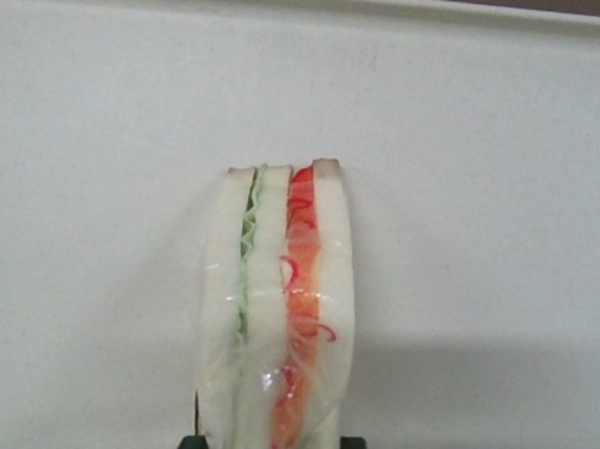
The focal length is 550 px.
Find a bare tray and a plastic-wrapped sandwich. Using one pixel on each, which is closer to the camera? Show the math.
Bare tray: pixel (540, 151), depth ~ 23.7 cm
Plastic-wrapped sandwich: pixel (278, 295), depth ~ 15.7 cm
Depths: 15.7 < 23.7
Answer: plastic-wrapped sandwich
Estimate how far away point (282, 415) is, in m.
0.149
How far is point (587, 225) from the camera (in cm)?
24.0
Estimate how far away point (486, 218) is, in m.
0.237
